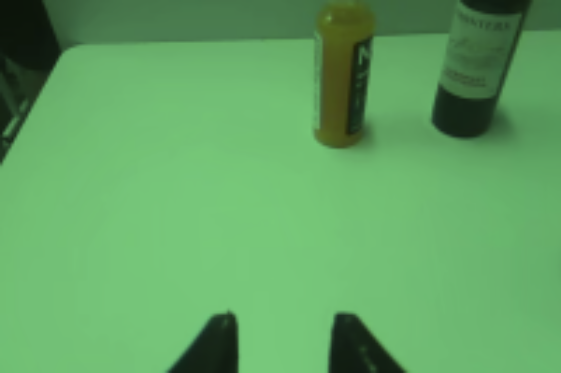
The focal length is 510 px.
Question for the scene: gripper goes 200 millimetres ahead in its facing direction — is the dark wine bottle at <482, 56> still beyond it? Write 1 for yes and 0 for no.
1

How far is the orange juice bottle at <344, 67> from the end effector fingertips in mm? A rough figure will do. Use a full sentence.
The separation between the fingertips and the orange juice bottle at <344, 67> measures 369 millimetres.

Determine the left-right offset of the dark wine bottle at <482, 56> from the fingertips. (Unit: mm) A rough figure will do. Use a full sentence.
The side offset from the fingertips to the dark wine bottle at <482, 56> works out to 176 millimetres to the right.

